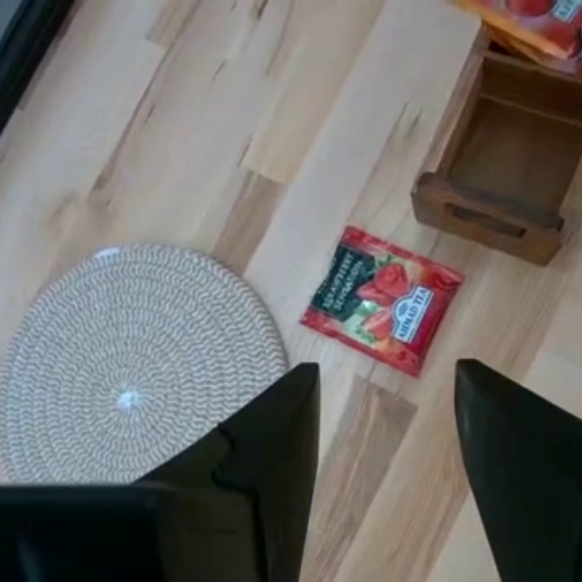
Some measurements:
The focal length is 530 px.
1. Would pushing the red strawberry sachet seen at (383, 293) toward the white woven disc send it rightward in this image? Format: JSON
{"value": "no"}
2. Which half of the photo could be discarded by mistake without losing the white woven disc, right or left? Format: JSON
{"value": "right"}
3. If one arm comes in from the left edge of the photo and another from the right, which arm is farther from the red strawberry sachet seen at (383, 293), left or right? Format: JSON
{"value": "left"}
